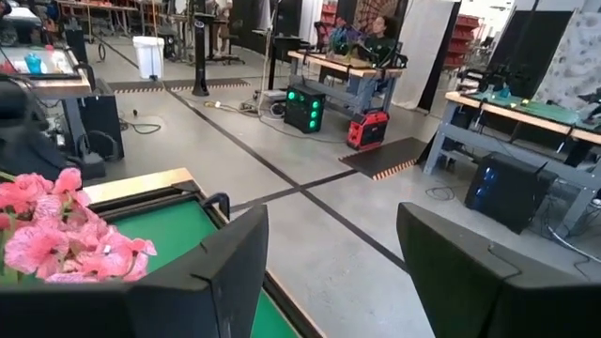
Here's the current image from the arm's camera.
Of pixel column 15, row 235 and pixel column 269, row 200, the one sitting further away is pixel column 269, row 200.
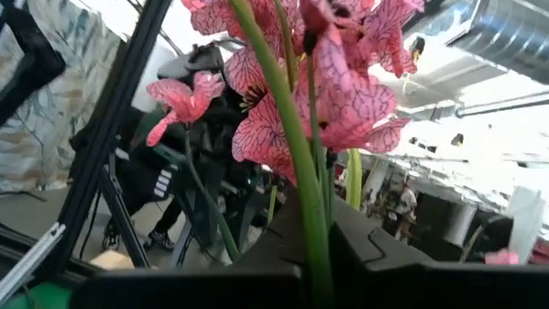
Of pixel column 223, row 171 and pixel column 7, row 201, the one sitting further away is pixel column 7, row 201.
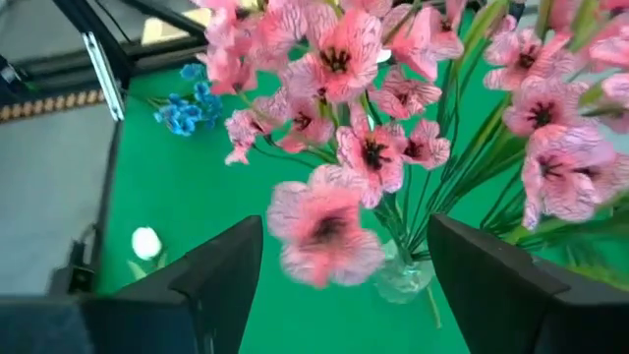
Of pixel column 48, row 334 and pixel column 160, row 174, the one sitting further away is pixel column 160, row 174.
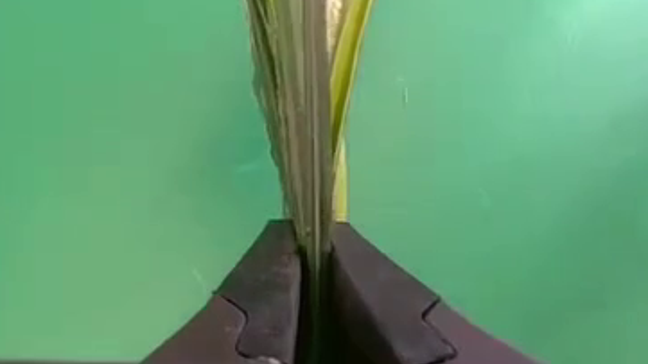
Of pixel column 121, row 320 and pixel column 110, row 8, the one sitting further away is pixel column 110, row 8.
